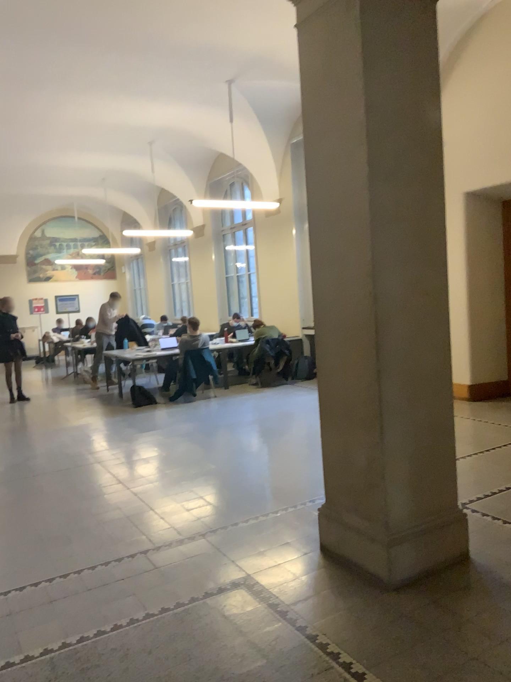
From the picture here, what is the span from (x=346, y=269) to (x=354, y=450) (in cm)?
101

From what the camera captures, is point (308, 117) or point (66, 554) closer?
point (308, 117)

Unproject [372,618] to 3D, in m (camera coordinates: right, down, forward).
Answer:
(0.55, 1.31, 2.62)

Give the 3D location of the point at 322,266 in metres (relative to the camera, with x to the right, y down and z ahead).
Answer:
(0.37, -0.37, 3.14)

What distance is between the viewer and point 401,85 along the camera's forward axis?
112 inches

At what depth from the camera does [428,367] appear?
303 cm

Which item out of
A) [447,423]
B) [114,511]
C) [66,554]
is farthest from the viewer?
[114,511]

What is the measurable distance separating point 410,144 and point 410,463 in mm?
1650

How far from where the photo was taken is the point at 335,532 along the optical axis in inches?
128

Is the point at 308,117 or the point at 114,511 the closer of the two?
the point at 308,117

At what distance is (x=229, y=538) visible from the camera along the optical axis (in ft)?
11.6

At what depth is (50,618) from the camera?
9.16 ft

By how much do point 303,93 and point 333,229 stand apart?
2.79 ft

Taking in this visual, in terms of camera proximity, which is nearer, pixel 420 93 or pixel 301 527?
pixel 420 93

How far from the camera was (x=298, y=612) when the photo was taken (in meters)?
2.70

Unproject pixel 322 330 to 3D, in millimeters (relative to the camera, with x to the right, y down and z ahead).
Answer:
(386, -18, 3238)

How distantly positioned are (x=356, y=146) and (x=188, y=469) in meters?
3.16

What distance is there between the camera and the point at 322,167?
10.3 feet

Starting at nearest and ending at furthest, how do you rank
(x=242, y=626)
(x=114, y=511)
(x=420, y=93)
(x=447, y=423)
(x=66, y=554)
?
(x=242, y=626), (x=420, y=93), (x=447, y=423), (x=66, y=554), (x=114, y=511)

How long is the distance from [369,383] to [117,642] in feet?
5.72

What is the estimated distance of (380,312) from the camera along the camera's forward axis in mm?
2885

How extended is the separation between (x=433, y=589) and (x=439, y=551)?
253 millimetres

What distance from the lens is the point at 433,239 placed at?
2.99m
